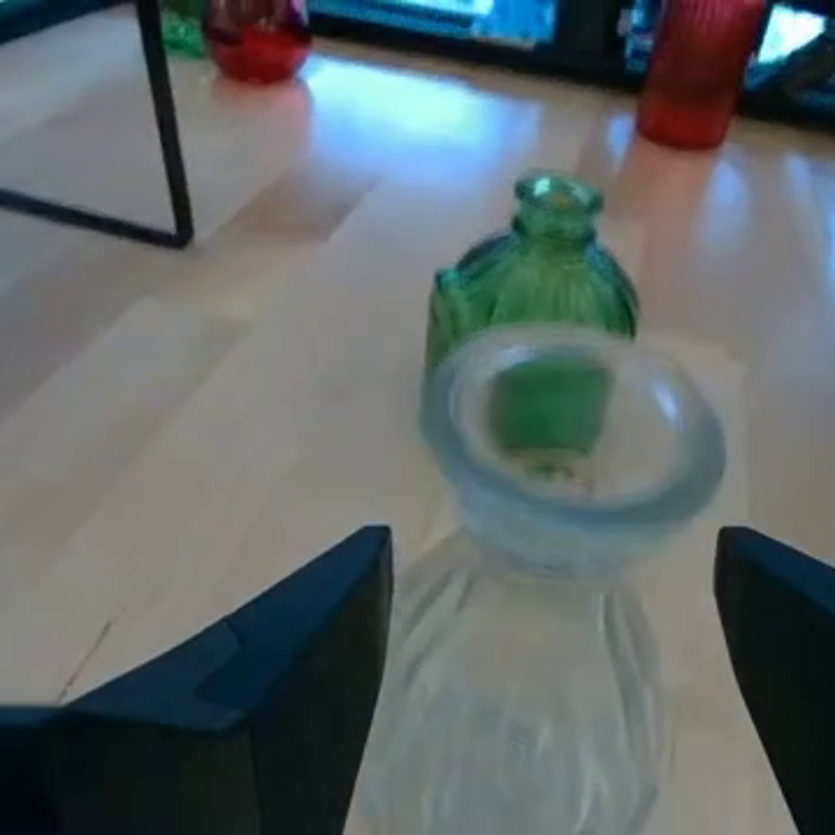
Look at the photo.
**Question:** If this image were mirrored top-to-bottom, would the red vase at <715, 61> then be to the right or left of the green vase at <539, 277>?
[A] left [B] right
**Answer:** B

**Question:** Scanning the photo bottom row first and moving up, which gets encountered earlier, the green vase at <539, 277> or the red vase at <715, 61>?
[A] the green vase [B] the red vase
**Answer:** A

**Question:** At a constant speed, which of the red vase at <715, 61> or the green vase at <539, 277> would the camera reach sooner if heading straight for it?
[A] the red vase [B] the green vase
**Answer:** B

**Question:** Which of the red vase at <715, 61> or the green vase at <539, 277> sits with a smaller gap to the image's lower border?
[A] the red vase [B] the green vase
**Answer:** B

